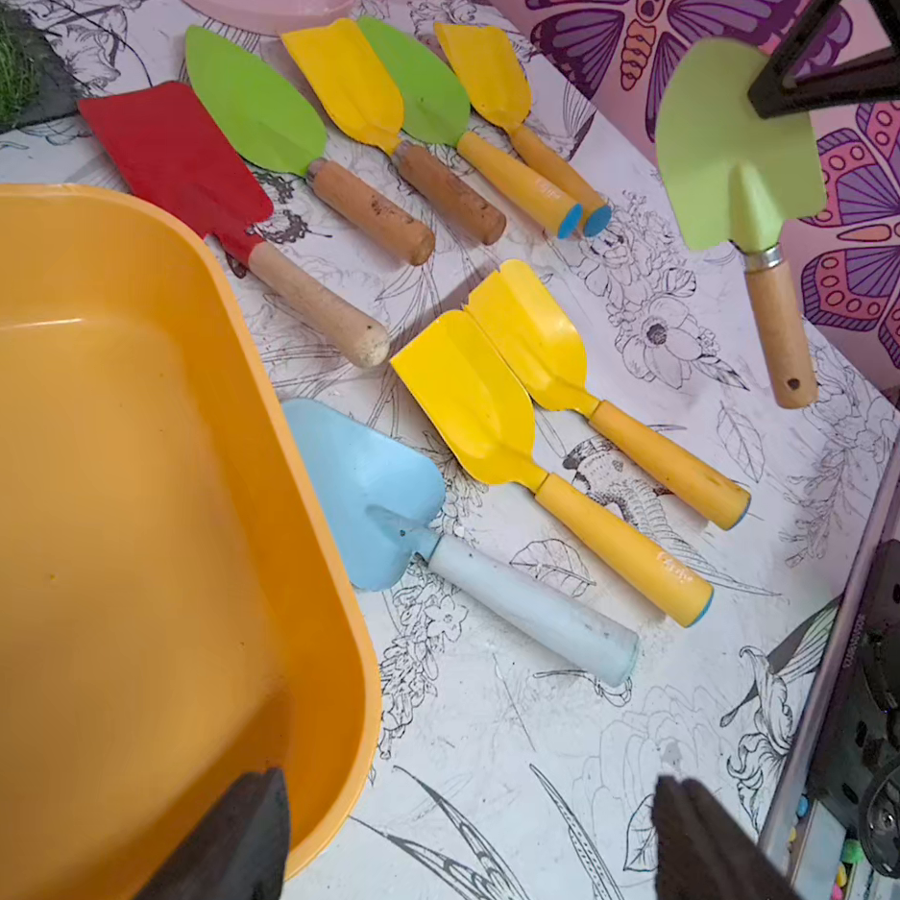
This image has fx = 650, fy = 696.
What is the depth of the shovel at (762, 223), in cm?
32.1
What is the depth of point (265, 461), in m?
0.246
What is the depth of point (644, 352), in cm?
44.7
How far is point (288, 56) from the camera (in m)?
0.434
